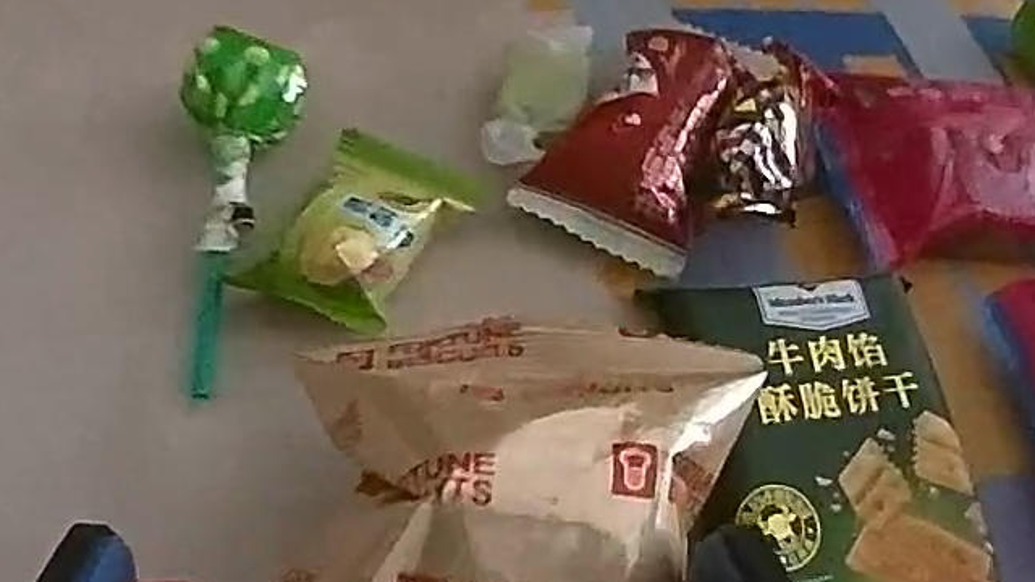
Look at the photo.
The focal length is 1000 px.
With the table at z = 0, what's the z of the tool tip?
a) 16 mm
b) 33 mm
a
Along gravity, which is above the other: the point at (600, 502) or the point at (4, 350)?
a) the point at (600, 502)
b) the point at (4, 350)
a
